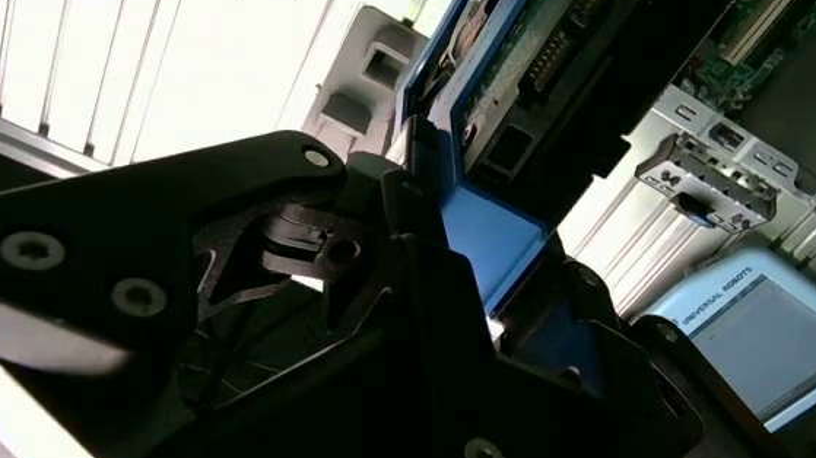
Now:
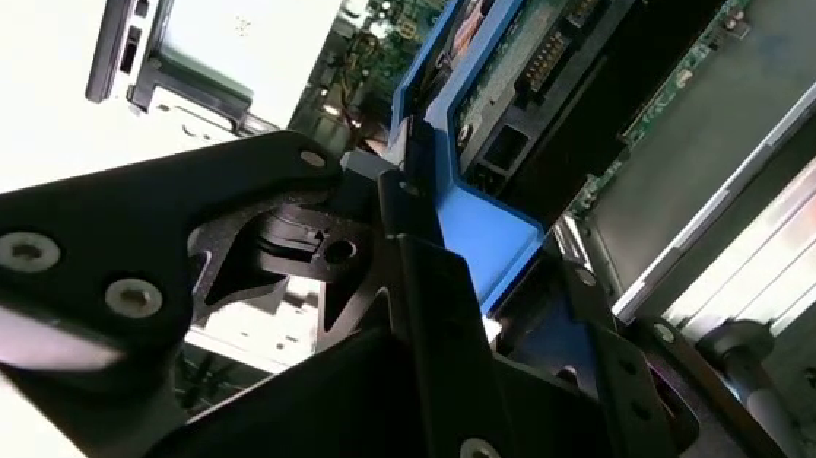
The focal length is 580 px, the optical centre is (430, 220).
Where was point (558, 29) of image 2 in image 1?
moved
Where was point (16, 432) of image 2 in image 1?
on the gripper
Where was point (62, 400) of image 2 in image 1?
on the gripper
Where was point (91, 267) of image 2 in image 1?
on the gripper
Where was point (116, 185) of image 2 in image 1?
on the gripper
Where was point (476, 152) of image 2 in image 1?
moved
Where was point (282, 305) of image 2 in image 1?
hidden
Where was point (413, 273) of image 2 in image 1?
on the gripper
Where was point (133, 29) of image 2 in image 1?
out of view
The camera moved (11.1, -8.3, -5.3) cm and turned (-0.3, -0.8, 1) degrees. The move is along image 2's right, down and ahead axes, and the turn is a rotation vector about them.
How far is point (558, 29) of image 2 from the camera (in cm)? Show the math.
Match in image 1: it moved, so can't triangulate
Depth by eye ≈ 12.2 cm
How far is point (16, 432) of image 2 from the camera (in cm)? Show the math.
Match in image 1: it moves with the camera, so can't triangulate
Depth by eye ≈ 6.6 cm
